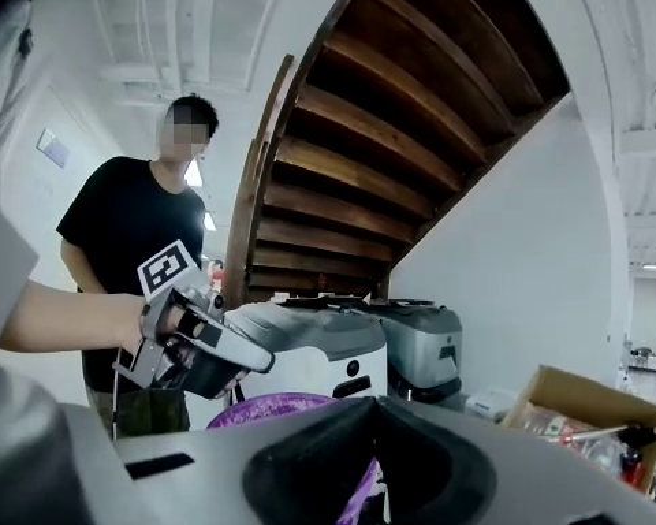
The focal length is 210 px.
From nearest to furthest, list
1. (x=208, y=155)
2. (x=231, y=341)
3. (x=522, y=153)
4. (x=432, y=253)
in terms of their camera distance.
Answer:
(x=231, y=341) < (x=522, y=153) < (x=432, y=253) < (x=208, y=155)

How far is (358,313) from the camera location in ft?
2.154

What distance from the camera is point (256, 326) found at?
23.45 inches

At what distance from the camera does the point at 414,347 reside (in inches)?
35.56

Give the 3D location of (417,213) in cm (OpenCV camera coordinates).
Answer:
(64.4, -37.6, 142.5)

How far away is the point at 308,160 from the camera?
1.085 meters

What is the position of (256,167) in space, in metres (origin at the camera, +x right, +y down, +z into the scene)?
(-0.527, -0.684, 1.471)

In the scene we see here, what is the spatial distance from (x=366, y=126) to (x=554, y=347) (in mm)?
1517

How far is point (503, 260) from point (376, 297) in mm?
1292

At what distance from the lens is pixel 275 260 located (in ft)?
5.375

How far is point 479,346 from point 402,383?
0.579 metres

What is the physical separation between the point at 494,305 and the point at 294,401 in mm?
1266

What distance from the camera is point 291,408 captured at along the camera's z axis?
0.745 ft

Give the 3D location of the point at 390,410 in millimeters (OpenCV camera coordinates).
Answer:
(29, 75, 84)

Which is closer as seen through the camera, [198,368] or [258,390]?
[198,368]

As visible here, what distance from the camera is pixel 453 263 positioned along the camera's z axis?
1.284 meters

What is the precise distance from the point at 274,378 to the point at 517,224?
1.412 metres

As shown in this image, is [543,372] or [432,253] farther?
[432,253]

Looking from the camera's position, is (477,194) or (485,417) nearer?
(485,417)

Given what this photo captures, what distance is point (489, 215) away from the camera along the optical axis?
1.066 m

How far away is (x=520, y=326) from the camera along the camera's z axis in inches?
31.15

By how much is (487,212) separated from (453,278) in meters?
0.509

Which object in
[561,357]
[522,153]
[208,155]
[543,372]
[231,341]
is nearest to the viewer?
[231,341]
